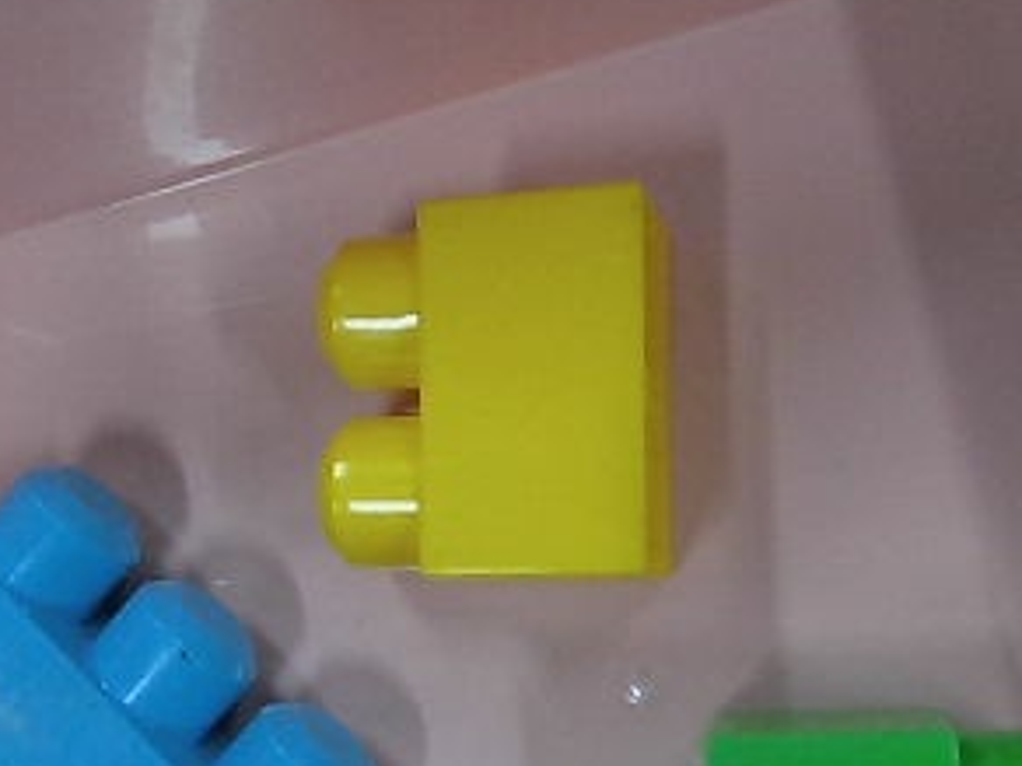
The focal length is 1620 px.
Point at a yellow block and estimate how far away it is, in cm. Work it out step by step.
Pixel: (516, 309)
Endpoints: (495, 197), (495, 571)
Size in pixels = 571 - 197 = 374 px
Actual size ~ 6.1 cm
Distance from the camera = focal length * actual size / size in pixels = 1620 * 6.1 / 374 = 26.4 cm
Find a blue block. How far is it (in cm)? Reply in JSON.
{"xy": [50, 722], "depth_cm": 28.4}
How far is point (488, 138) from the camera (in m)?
0.29
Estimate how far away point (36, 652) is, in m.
0.28
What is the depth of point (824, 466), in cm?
27.8
